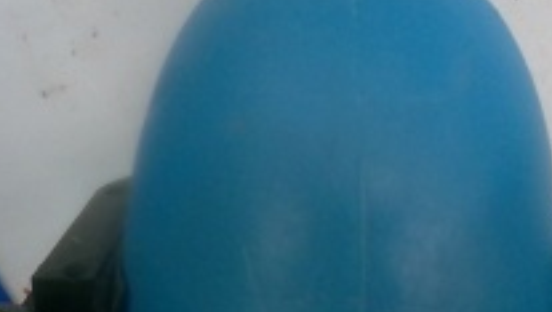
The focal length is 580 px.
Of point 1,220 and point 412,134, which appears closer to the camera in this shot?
point 412,134

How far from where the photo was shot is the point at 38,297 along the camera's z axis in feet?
0.233

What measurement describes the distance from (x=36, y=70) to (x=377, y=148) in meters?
0.181

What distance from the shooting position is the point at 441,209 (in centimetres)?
7.2

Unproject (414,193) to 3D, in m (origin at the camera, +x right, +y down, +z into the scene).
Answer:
(0.017, 0.005, 0.072)

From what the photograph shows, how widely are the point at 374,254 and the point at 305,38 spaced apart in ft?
0.099

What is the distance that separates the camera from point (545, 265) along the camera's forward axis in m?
0.078

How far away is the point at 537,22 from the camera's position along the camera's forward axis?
0.214 metres

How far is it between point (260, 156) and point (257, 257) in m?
0.013

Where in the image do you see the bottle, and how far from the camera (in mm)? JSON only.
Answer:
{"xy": [345, 188], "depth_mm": 71}

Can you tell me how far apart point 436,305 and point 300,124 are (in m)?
0.027

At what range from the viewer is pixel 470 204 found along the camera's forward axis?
2.88 inches

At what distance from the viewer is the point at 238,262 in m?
0.071

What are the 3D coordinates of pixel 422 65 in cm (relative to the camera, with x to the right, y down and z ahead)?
(1.9, -1.2, 7.8)

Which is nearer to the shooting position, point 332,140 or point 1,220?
point 332,140

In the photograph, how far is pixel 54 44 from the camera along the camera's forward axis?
215 mm

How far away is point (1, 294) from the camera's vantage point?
24.1 cm

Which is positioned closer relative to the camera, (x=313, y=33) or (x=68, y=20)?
(x=313, y=33)
